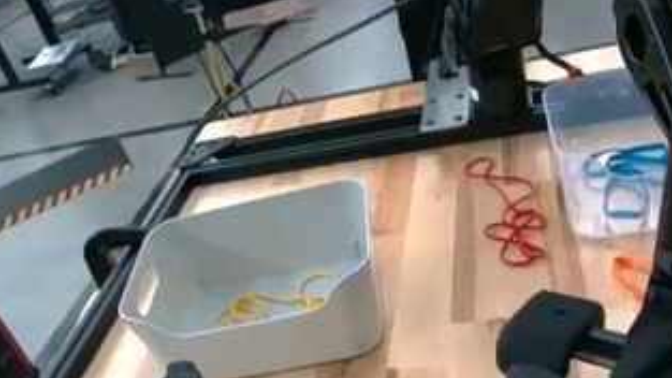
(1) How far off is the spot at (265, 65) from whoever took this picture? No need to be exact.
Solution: 3.44 m.
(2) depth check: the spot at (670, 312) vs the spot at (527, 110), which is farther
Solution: The spot at (527, 110).
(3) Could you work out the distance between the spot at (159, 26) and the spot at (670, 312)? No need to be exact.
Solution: 3.82 m.
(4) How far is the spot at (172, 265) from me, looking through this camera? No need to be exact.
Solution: 0.60 m.
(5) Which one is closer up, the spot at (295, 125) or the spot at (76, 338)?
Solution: The spot at (76, 338).
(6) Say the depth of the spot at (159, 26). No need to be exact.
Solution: 3.83 m.
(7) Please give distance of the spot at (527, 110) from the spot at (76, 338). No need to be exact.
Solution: 0.50 m.
